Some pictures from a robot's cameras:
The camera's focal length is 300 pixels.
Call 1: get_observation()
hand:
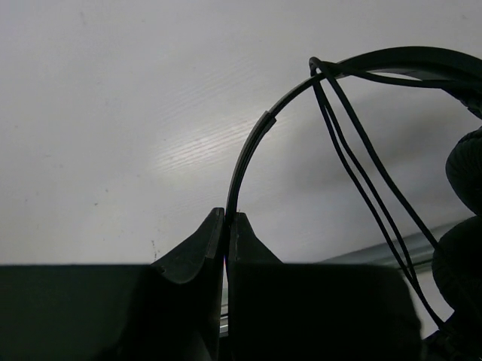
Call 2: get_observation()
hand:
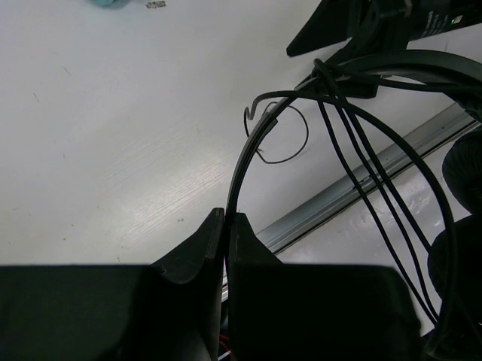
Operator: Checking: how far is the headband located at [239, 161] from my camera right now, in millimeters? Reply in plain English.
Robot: The photo places the headband located at [239, 161] at a depth of 129 mm.
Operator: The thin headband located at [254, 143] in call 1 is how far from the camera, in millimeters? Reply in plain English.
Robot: The thin headband located at [254, 143] in call 1 appears at a camera distance of 124 mm.
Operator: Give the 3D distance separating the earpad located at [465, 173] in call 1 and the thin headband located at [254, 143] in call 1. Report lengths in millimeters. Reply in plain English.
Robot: A straight line from the earpad located at [465, 173] in call 1 to the thin headband located at [254, 143] in call 1 would be 118 mm long.
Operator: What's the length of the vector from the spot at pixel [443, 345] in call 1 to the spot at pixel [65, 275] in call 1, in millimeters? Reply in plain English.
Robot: Straight-line distance, the spot at pixel [443, 345] in call 1 to the spot at pixel [65, 275] in call 1: 208 mm.
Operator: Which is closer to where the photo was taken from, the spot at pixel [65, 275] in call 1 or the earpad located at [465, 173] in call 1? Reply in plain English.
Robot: For the spot at pixel [65, 275] in call 1 versus the earpad located at [465, 173] in call 1, closer to the camera is the spot at pixel [65, 275] in call 1.
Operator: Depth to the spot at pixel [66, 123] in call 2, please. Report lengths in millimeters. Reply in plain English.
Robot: In camera coordinates, the spot at pixel [66, 123] in call 2 has a depth of 461 mm.
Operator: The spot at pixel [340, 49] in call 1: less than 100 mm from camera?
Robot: no
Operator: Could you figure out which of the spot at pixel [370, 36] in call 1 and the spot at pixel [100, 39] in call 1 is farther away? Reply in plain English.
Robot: Out of the spot at pixel [370, 36] in call 1 and the spot at pixel [100, 39] in call 1, the one further from the camera is the spot at pixel [100, 39] in call 1.
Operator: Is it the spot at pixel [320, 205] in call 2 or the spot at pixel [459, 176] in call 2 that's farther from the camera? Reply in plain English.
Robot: Between the spot at pixel [320, 205] in call 2 and the spot at pixel [459, 176] in call 2, the object deeper in the scene is the spot at pixel [320, 205] in call 2.
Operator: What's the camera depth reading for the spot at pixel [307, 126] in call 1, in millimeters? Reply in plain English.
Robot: In camera coordinates, the spot at pixel [307, 126] in call 1 has a depth of 324 mm.
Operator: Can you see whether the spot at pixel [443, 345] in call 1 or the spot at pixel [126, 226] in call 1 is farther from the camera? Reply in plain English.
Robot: From the camera's viewpoint, the farther of the spot at pixel [443, 345] in call 1 and the spot at pixel [126, 226] in call 1 is the spot at pixel [126, 226] in call 1.
